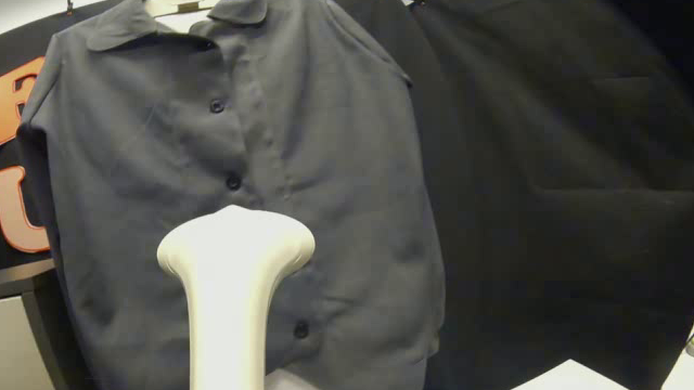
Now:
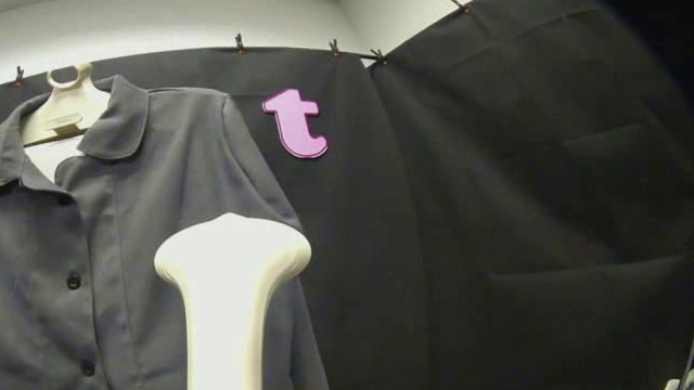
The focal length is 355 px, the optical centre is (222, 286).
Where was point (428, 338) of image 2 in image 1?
[480, 251]
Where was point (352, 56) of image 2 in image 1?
out of view
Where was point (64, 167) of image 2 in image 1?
[199, 26]
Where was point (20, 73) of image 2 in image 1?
[70, 4]
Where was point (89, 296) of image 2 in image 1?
[235, 116]
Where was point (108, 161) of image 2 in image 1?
[239, 25]
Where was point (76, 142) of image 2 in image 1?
[203, 13]
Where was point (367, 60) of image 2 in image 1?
[406, 0]
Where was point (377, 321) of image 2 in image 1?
[435, 228]
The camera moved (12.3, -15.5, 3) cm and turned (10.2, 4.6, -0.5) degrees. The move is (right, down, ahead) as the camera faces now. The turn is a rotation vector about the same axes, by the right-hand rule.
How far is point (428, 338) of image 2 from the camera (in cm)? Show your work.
Match in image 1: (480, 251)
Lens distortion: too large to triangulate
Depth by eye ≈ 107.3 cm
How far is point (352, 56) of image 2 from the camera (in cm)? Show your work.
Match in image 1: out of view, so can't triangulate
Depth by eye ≈ 110.4 cm
